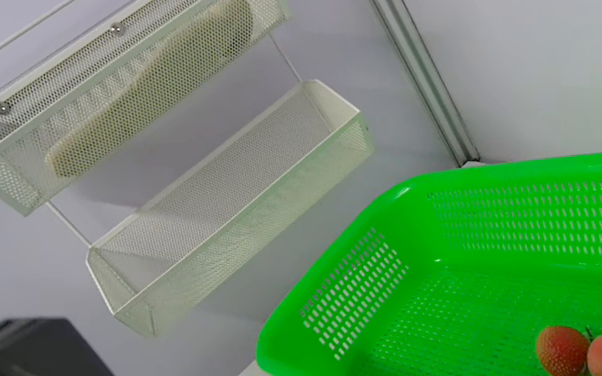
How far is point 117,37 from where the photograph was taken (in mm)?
653

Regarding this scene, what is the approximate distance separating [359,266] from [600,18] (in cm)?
33.4

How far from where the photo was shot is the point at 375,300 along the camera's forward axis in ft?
1.902

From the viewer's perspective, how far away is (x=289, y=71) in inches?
28.16

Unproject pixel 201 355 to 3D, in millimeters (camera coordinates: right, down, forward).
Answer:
(-129, 216, 735)

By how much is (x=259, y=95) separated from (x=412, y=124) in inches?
9.16

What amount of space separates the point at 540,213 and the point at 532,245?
0.126 ft

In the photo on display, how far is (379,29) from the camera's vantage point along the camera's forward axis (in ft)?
2.474

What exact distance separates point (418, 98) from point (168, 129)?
35.2cm

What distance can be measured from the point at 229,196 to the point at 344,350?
0.233 meters

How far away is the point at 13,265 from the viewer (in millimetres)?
660

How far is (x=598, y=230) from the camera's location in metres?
0.408

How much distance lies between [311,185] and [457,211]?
0.166m

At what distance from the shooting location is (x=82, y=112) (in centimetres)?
54.5

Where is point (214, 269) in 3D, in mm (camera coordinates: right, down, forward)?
(-87, 85, 588)

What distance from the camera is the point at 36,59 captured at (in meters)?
0.647

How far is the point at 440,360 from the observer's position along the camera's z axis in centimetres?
46.7

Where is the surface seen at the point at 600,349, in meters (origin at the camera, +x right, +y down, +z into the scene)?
(0.205, 0.103, 0.319)
